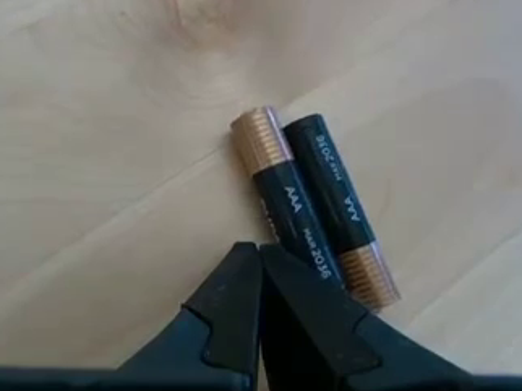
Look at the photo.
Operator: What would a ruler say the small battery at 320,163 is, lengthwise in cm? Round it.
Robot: 4 cm
